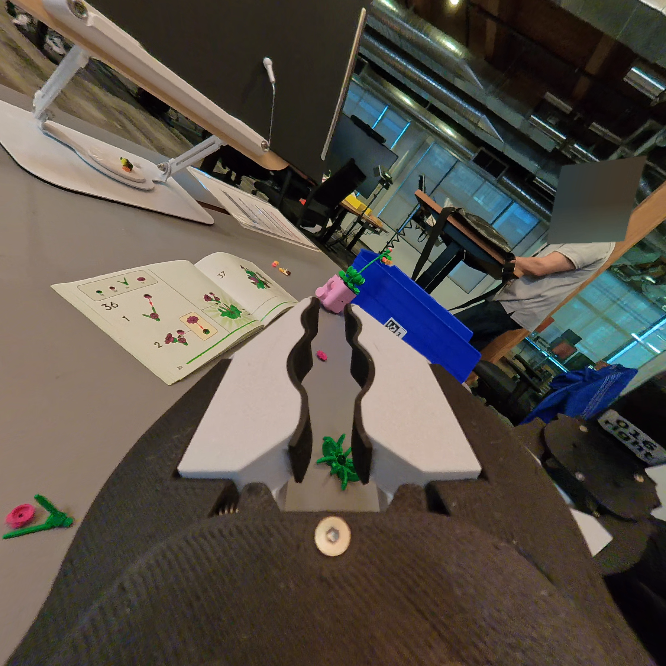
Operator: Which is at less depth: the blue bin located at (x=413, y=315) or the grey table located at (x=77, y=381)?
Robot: The grey table.
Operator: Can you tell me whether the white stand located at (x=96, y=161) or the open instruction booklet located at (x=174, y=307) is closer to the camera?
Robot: The open instruction booklet.
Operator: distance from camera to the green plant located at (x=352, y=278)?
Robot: About 18.8 inches.
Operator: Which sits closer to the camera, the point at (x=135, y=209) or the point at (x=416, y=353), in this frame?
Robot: The point at (x=416, y=353).
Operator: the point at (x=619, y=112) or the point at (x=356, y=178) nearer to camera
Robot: The point at (x=356, y=178).
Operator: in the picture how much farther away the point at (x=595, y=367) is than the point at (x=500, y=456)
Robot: About 191.4 inches.
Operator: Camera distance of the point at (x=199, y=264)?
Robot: About 13.1 inches.
